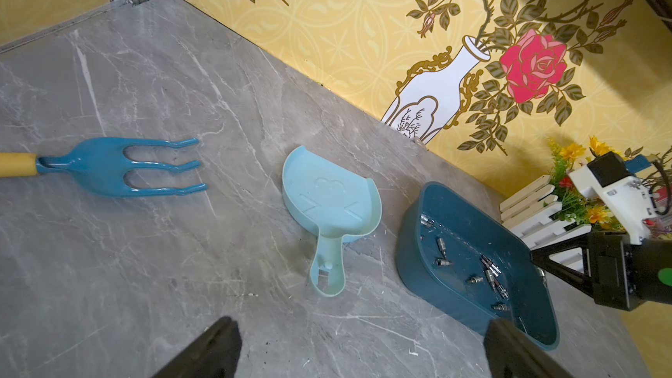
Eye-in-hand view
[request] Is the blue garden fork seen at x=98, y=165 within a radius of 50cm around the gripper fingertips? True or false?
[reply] true
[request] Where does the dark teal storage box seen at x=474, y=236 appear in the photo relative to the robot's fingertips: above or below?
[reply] In the photo, the dark teal storage box seen at x=474, y=236 is above the robot's fingertips.
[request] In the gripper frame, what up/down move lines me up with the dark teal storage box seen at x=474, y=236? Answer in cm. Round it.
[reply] Go 19cm down.
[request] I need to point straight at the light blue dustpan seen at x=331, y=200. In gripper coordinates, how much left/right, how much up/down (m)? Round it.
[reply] It's 0.04m left and 0.10m down in the gripper's frame.
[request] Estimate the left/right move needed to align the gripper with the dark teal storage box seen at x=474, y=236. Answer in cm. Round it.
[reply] Around 20cm right.
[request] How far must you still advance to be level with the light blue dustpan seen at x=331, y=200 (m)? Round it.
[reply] Close to 0.26m.
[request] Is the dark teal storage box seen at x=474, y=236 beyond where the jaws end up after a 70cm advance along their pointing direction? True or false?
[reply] false
